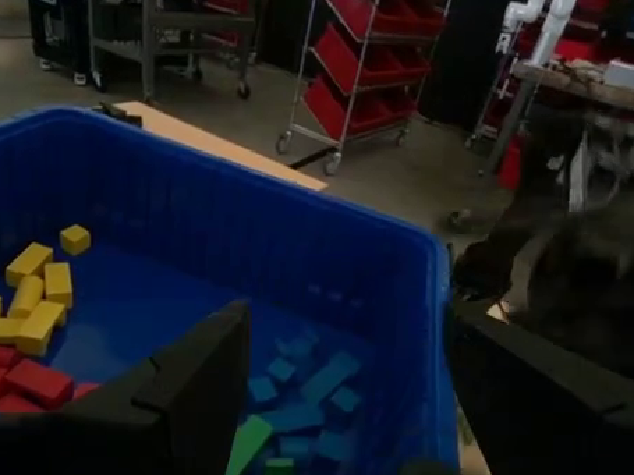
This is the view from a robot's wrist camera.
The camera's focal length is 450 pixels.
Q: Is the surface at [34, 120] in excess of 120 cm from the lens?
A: No
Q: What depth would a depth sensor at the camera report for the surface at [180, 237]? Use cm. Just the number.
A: 67
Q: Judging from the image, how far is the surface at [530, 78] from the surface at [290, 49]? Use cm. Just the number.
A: 302
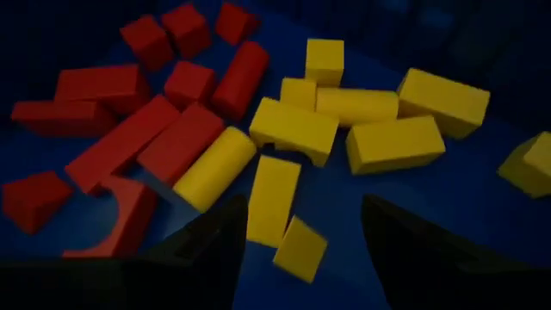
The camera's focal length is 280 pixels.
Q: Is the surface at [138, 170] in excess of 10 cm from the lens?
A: Yes
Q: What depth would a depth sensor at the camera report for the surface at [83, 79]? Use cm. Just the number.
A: 22
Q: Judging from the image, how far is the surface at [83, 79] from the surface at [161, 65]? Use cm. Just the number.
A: 6
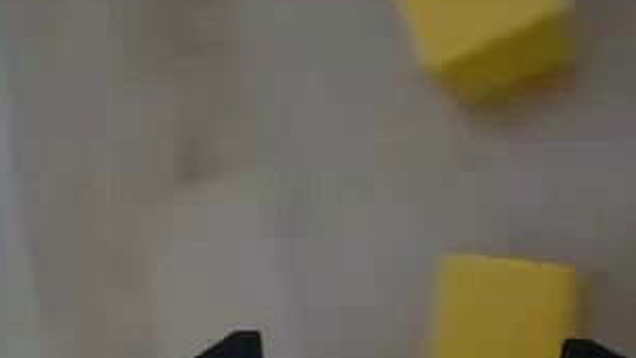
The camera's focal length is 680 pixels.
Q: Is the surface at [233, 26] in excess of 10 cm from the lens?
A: Yes
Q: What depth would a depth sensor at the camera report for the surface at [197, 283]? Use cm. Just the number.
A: 19
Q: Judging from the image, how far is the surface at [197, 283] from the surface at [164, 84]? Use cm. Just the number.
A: 6
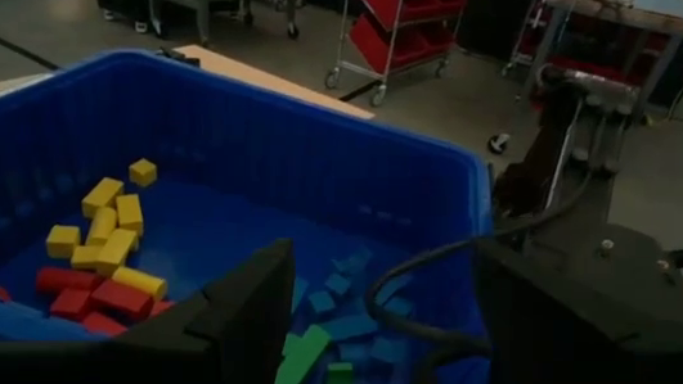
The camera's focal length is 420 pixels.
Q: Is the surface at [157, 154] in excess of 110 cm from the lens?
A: No
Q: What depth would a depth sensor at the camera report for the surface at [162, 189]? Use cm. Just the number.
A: 69
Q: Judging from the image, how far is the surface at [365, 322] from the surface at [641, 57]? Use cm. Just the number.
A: 304
